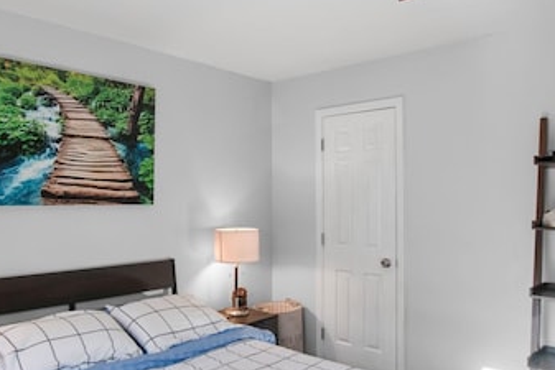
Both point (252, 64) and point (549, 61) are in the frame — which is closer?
point (549, 61)

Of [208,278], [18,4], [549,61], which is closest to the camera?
[18,4]

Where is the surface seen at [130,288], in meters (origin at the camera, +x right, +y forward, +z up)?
(-0.99, 3.14, -0.70)

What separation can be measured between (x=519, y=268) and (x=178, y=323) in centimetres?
219

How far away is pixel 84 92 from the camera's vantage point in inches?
116

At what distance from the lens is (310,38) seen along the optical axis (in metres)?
3.34

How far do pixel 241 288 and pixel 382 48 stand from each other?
2.11 m

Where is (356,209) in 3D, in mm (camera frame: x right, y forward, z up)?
(609, 3966, -197)

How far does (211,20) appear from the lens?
9.59ft

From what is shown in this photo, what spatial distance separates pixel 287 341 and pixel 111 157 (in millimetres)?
1983

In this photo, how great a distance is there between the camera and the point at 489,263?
3.40m

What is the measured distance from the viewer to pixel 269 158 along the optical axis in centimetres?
446

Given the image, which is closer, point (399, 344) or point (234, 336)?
point (234, 336)

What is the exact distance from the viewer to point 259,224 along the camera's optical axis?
14.2ft

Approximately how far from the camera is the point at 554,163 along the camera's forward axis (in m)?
2.98

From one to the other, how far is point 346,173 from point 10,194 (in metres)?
2.53

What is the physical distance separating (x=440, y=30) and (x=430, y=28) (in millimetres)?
82

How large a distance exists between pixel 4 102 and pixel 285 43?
1.89 meters

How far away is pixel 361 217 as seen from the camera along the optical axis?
3.94m

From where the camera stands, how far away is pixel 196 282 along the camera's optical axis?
146 inches

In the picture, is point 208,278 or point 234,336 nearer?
point 234,336

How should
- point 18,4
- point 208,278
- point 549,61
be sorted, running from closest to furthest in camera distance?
point 18,4, point 549,61, point 208,278

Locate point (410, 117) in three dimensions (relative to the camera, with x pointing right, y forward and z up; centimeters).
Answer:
(96, 373, 50)
